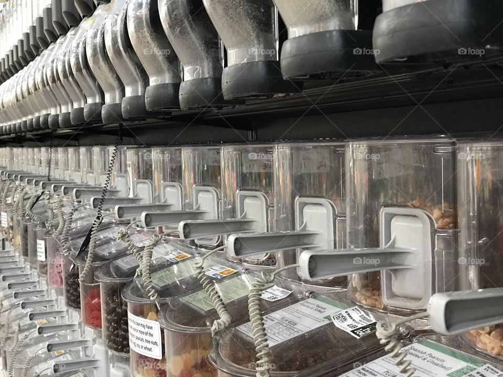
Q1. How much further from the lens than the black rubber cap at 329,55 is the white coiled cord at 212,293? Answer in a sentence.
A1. The front-to-back separation from the black rubber cap at 329,55 back to the white coiled cord at 212,293 is 0.53 metres.

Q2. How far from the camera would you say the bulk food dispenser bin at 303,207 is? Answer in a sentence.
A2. The camera depth at the bulk food dispenser bin at 303,207 is 1.66 metres.

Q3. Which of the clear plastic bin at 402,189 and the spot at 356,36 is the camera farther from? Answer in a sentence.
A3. When the clear plastic bin at 402,189 and the spot at 356,36 are compared by camera distance, the farther is the clear plastic bin at 402,189.

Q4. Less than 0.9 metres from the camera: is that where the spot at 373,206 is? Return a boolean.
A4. false

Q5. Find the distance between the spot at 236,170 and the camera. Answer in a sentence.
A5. The distance from the camera to the spot at 236,170 is 1.88 metres.

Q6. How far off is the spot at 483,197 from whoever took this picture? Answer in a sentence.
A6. The spot at 483,197 is at a depth of 1.32 metres.

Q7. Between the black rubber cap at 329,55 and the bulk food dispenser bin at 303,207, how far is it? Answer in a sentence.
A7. The distance from the bulk food dispenser bin at 303,207 to the black rubber cap at 329,55 is 0.57 metres.

